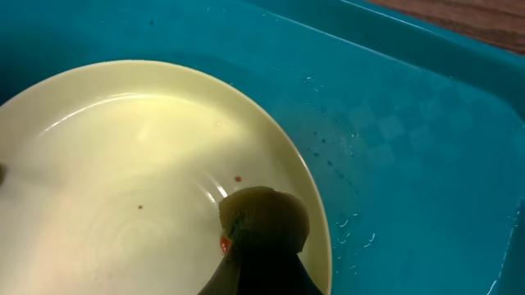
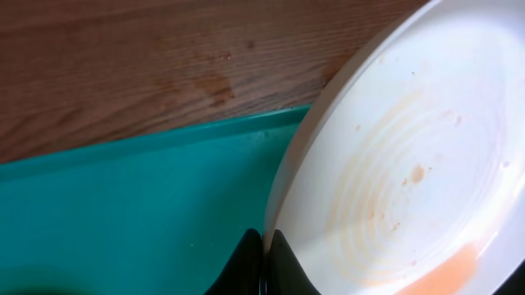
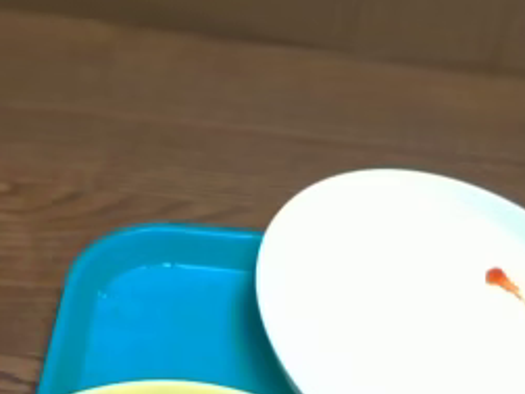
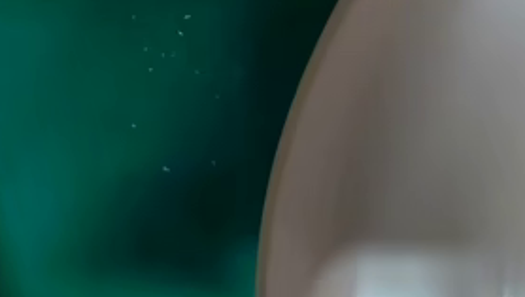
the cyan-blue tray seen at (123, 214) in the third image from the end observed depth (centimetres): 26.5
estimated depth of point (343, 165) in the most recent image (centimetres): 9.7
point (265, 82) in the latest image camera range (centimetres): 10.2
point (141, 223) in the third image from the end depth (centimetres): 26.6
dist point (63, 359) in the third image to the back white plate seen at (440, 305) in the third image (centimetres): 18.7
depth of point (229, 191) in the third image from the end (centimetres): 27.5
